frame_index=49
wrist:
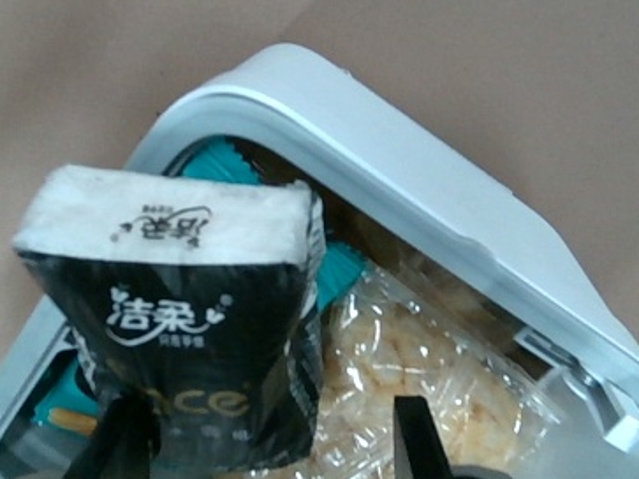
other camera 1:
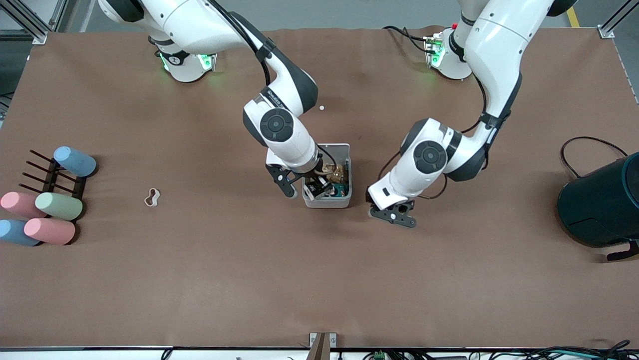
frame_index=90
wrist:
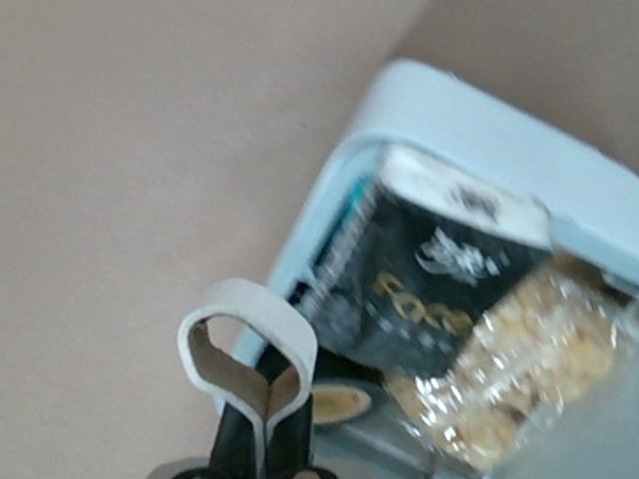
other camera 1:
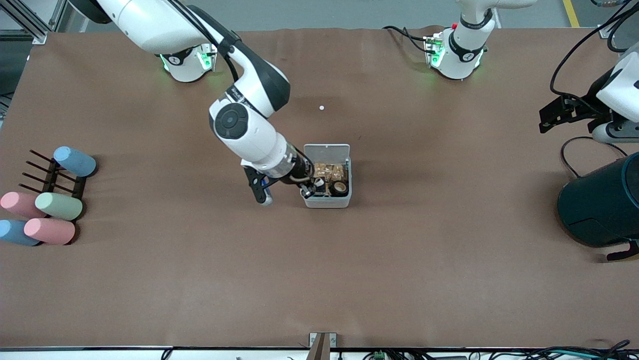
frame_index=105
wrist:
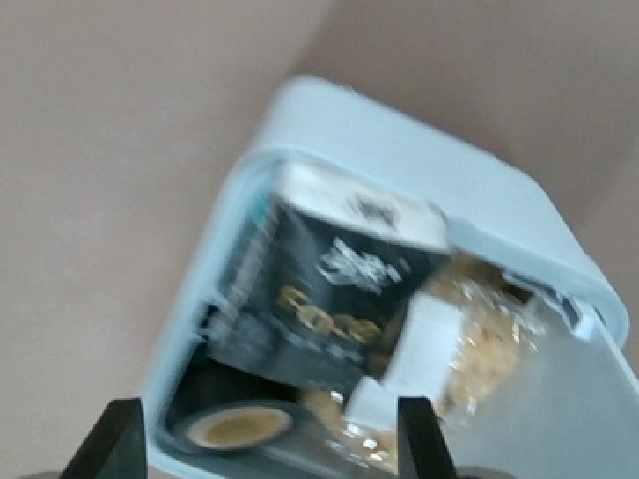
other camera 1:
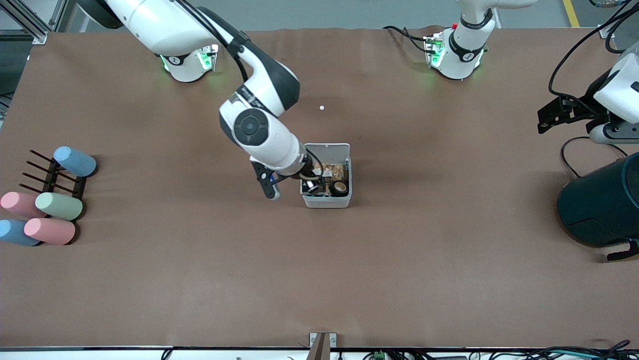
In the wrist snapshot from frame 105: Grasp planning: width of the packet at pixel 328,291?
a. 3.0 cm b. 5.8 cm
b

